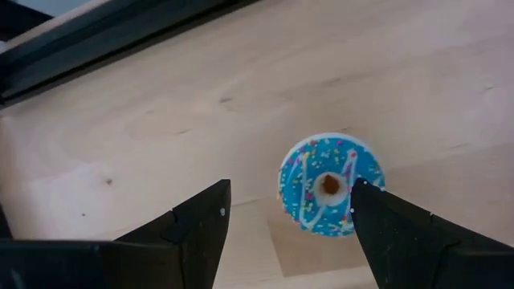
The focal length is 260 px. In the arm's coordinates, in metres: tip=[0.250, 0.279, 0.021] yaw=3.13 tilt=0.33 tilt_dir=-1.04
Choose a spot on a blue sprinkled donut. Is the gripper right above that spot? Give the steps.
Blue sprinkled donut: pixel (331, 185)
Spot straight below the gripper: (284, 188)
Error right in the image ≈ 0.020 m
Error up in the image ≈ 0.002 m
Image right, in the arm's axes = (cos(yaw), sin(yaw)) = (cos(3.13), sin(3.13)) = (-1.000, 0.012)
Image up, in the arm's axes = (-sin(yaw), cos(yaw)) = (-0.012, -1.000)
Move = error right × image right + error up × image up = 0.020 × (-1.000, 0.012) + 0.002 × (-0.012, -1.000) = (-0.020, -0.002) m
Target = tip + move = (0.250, 0.279) + (-0.020, -0.002) = (0.230, 0.277) m
Length of the move = √((-0.020)² + (-0.002)²) = 0.02010 m
Lined up (within 0.02 m)? 0.02010 ≥ 0.02, so no
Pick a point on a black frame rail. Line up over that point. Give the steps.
Black frame rail: pixel (121, 40)
Spot straight below the gripper: (284, 188)
Error right in the image ≈ -0.086 m
Error up in the image ≈ 0.074 m
Image right, in the arm's axes = (cos(yaw), sin(yaw)) = (cos(3.13), sin(3.13)) = (-1.000, 0.012)
Image up, in the arm's axes = (-sin(yaw), cos(yaw)) = (-0.012, -1.000)
Move = error right × image right + error up × image up = -0.086 × (-1.000, 0.012) + 0.074 × (-0.012, -1.000) = (0.085, -0.075) m
Target = tip + move = (0.250, 0.279) + (0.085, -0.075) = (0.335, 0.204) m
Length of the move = √(0.085² + (-0.075)²) = 0.113 m
Lined up before the move (within 0.02 m)? 0.113 ≥ 0.02, so no
